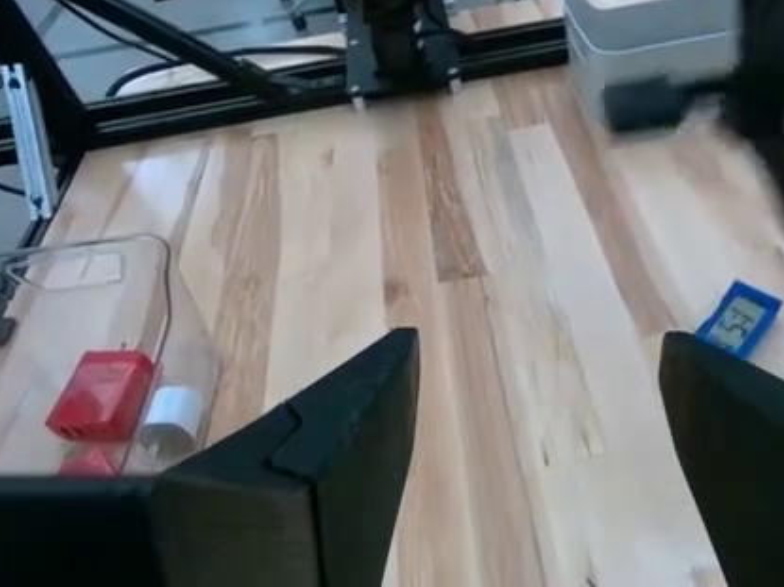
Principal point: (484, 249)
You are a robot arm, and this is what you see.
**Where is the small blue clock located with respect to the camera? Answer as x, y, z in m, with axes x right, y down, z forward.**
(0.170, 0.049, 0.410)

